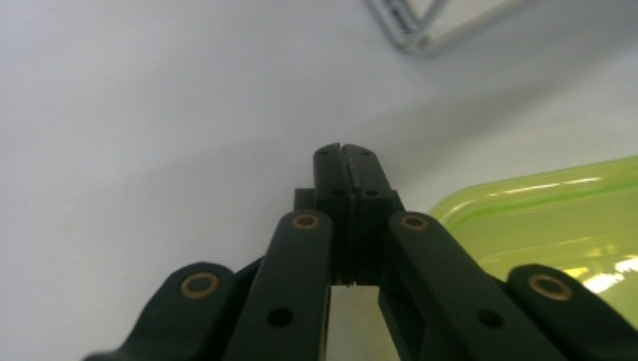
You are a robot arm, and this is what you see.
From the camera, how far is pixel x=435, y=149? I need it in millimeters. 131 mm.
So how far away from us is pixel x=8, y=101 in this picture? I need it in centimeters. Maybe 12.3 cm.
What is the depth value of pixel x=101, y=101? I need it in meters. Roughly 0.125 m.
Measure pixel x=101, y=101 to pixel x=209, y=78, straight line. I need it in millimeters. Somewhere around 42 mm.
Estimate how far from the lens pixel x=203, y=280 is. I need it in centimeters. Its depth is about 6.1 cm.
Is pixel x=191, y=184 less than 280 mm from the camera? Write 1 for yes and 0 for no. 1
